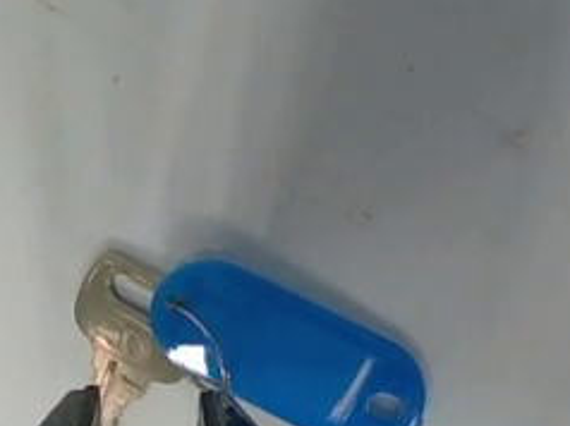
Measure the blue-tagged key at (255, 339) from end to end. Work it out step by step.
True size ~ 4.8 cm
Endpoints: (157, 291), (420, 420)
Apparent size = sqrt((420 - 157)**2 + (420 - 291)**2) = 293 px
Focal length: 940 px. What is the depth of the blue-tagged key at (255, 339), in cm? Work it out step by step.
Depth = focal length * true size / apparent size = 940 * 4.8 / 293 = 15.4 cm
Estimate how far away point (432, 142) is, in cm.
13.5
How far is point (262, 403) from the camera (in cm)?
16.0
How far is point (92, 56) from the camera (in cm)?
15.1
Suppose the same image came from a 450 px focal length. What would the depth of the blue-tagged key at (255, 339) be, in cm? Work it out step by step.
Depth = focal length * true size / apparent size = 450 * 4.8 / 293 = 7.4 cm
